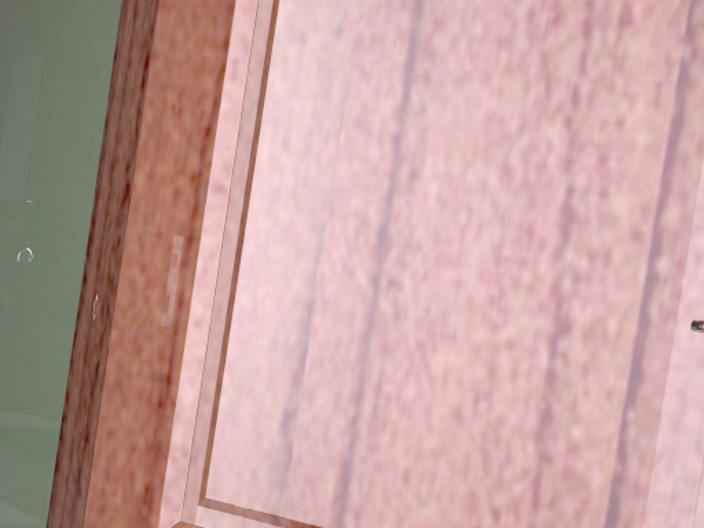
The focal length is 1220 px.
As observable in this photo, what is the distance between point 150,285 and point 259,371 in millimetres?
140

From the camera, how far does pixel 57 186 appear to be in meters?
1.61

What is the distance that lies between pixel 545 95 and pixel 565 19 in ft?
0.20

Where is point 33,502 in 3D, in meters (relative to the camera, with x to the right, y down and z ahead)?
(-0.41, 0.31, 1.55)

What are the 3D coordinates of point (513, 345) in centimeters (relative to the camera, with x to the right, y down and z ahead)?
(13, 7, 99)

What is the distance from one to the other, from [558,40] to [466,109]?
0.09 m

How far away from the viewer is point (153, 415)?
112 cm

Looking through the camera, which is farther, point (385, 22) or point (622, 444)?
point (385, 22)

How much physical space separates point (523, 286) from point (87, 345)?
18.6 inches

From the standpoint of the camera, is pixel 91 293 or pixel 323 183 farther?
pixel 91 293

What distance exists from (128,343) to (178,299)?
68mm

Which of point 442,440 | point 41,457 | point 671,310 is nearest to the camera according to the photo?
point 671,310

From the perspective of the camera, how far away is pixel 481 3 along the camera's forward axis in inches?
40.3

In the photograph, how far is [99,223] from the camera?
1.23 m

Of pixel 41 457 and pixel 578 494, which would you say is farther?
pixel 41 457

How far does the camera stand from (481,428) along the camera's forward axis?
0.99 m

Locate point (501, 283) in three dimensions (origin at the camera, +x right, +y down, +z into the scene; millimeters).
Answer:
(120, 17, 994)

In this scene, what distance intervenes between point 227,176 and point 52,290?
55cm

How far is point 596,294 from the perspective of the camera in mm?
961

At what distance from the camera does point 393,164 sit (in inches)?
41.1

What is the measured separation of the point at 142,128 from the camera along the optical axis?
1.15m

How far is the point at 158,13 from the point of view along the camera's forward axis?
1154mm

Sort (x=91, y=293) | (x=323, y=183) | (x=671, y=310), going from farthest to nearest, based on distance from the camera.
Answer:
(x=91, y=293)
(x=323, y=183)
(x=671, y=310)
